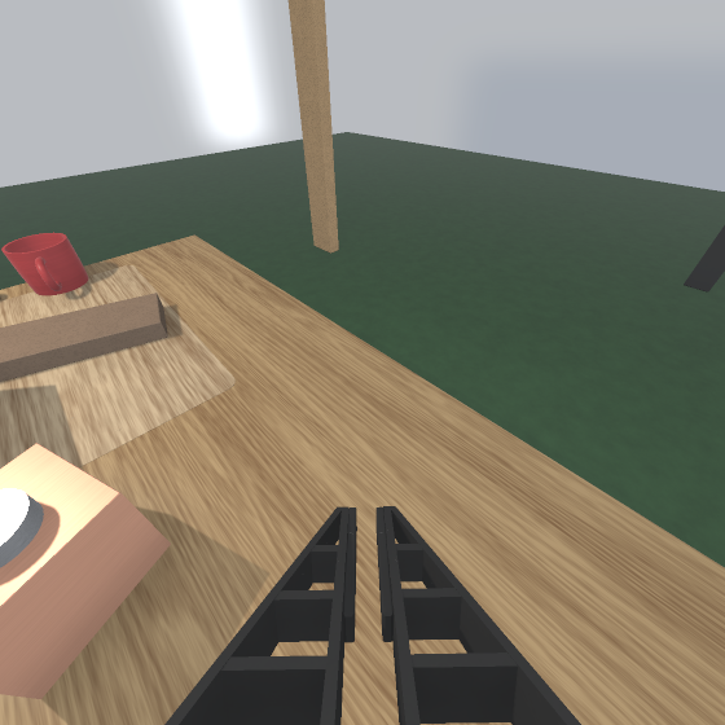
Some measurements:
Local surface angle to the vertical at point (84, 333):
89°
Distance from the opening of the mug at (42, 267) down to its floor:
0.055m
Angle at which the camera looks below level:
42°
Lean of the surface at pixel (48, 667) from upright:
0°
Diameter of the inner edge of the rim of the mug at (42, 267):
0.068m
